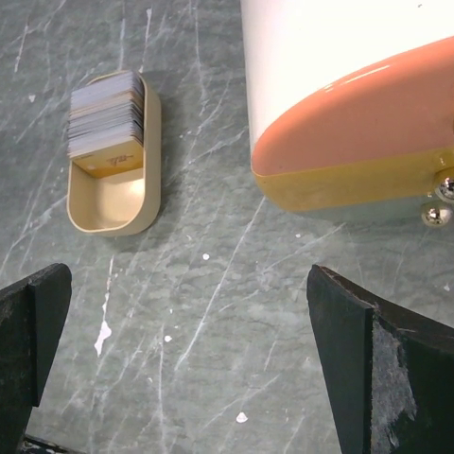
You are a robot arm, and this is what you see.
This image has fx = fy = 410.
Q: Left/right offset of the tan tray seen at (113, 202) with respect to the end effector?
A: That's 0.102 m left.
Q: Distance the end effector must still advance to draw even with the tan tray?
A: Around 0.254 m to go.
